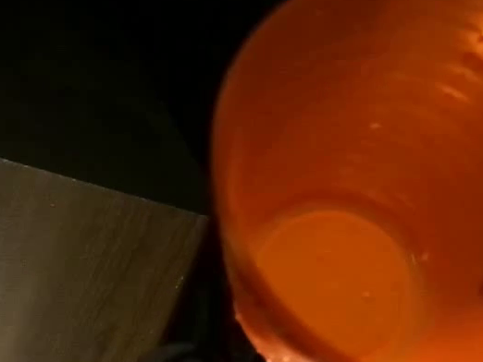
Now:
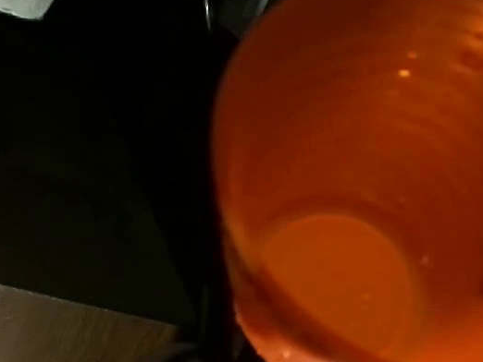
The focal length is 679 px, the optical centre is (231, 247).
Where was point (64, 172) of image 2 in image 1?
[86, 80]
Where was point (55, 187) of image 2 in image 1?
[80, 92]
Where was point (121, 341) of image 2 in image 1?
[157, 230]
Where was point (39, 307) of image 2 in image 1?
[82, 194]
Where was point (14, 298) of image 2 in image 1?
[59, 185]
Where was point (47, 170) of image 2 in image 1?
[71, 77]
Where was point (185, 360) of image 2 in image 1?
on the gripper
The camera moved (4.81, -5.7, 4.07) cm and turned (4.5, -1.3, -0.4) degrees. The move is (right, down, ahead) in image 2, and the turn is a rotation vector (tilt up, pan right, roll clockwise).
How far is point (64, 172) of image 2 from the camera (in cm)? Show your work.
In image 1: (86, 80)
Lens distortion: small
Corrected for the turn = (86, 80) rotated by (-4.5, 1.3, 0.4) degrees = (105, 135)
Disparity in x = 105 - 64 = 41 px
Pixels from centre = 105 - 231 = -126 px
Depth = (focal length * move right - pixels from centre * move ahead) / disparity = (679 * 4.81 - (-126) * 4.07) / 41 = (3265.99 - (-512.82)) / 41 = 3778.81 / 41 = 92.2 cm
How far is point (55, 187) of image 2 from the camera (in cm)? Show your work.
In image 1: (80, 92)
Lens distortion: small
Corrected for the turn = (80, 92) rotated by (-4.5, 1.3, 0.4) degrees = (99, 147)
Disparity in x = 99 - 55 = 44 px
Pixels from centre = 99 - 231 = -132 px
Depth = (focal length * move right - pixels from centre * move ahead) / disparity = (679 * 4.81 - (-132) * 4.07) / 44 = (3265.99 - (-537.24)) / 44 = 3803.23 / 44 = 86.4 cm
